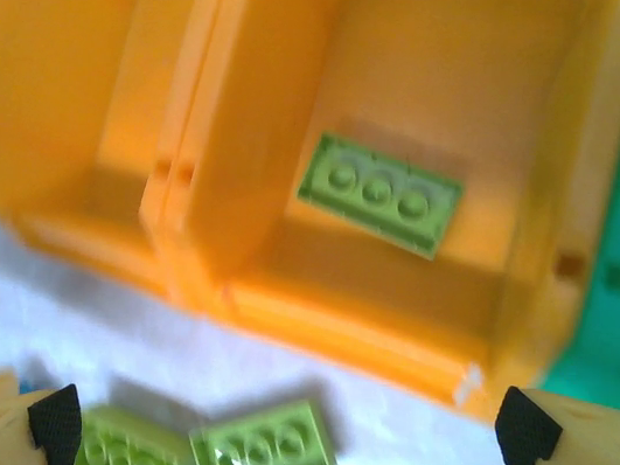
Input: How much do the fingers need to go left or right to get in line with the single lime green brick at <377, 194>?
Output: Right by 40 mm.
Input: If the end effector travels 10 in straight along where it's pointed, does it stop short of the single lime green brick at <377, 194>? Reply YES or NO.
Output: NO.
